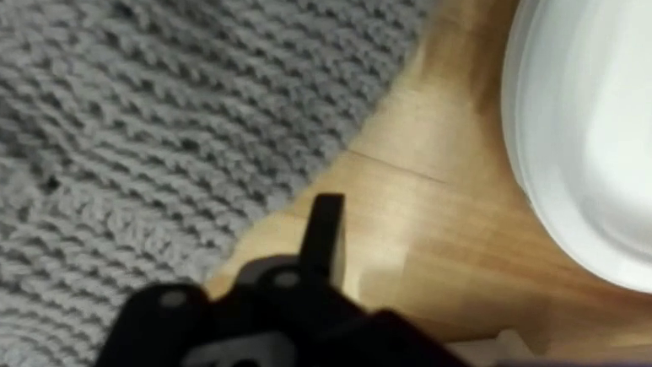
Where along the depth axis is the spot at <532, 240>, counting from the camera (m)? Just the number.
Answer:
0.216
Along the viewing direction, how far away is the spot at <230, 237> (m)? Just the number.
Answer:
0.179
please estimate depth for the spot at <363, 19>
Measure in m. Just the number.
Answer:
0.159
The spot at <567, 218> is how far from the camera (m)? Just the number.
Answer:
0.181
